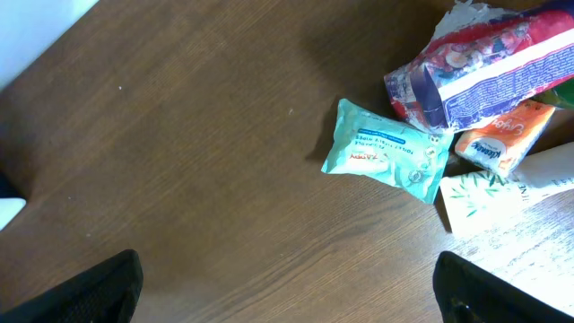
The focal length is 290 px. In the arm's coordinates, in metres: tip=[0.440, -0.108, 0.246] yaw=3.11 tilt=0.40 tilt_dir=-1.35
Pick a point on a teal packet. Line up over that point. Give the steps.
Teal packet: at (383, 151)
Where the gripper would land: (308, 181)
Offset right in the picture ≈ 0.079 m
Offset up in the picture ≈ 0.038 m
Picture right, in the arm's axes = (cos(yaw), sin(yaw)) = (cos(3.11), sin(3.11)) = (-1.000, 0.032)
Picture up, in the arm's axes = (-sin(yaw), cos(yaw)) = (-0.032, -1.000)
Move = offset right × picture right + offset up × picture up = 0.079 × (-1.000, 0.032) + 0.038 × (-0.032, -1.000) = (-0.080, -0.035) m
Goal = tip + move = (0.440, -0.108) + (-0.080, -0.035) = (0.360, -0.143) m
Distance to move = √((-0.080)² + (-0.035)²) = 0.087 m
Lined up before moving (within 0.02 m)? 0.087 ≥ 0.02, so no
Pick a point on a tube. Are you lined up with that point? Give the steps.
Tube: at (485, 196)
Where the gripper would land: (308, 181)
Offset right in the picture ≈ 0.181 m
Offset up in the picture ≈ -0.009 m
Picture right, in the arm's axes = (cos(yaw), sin(yaw)) = (cos(3.11), sin(3.11)) = (-1.000, 0.032)
Picture up, in the arm's axes = (-sin(yaw), cos(yaw)) = (-0.032, -1.000)
Move = offset right × picture right + offset up × picture up = 0.181 × (-1.000, 0.032) + (-0.009) × (-0.032, -1.000) = (-0.181, 0.015) m
Goal = tip + move = (0.440, -0.108) + (-0.181, 0.015) = (0.259, -0.093) m
Distance to move = √((-0.181)² + 0.015²) = 0.182 m
Lined up (within 0.02 m)? 0.182 ≥ 0.02, so no
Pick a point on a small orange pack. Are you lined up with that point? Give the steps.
Small orange pack: at (495, 146)
Where the gripper would land: (308, 181)
Offset right in the picture ≈ 0.183 m
Offset up in the picture ≈ 0.042 m
Picture right, in the arm's axes = (cos(yaw), sin(yaw)) = (cos(3.11), sin(3.11)) = (-1.000, 0.032)
Picture up, in the arm's axes = (-sin(yaw), cos(yaw)) = (-0.032, -1.000)
Move = offset right × picture right + offset up × picture up = 0.183 × (-1.000, 0.032) + 0.042 × (-0.032, -1.000) = (-0.184, -0.036) m
Goal = tip + move = (0.440, -0.108) + (-0.184, -0.036) = (0.256, -0.144) m
Distance to move = √((-0.184)² + (-0.036)²) = 0.187 m
Lined up (within 0.02 m)? 0.187 ≥ 0.02, so no
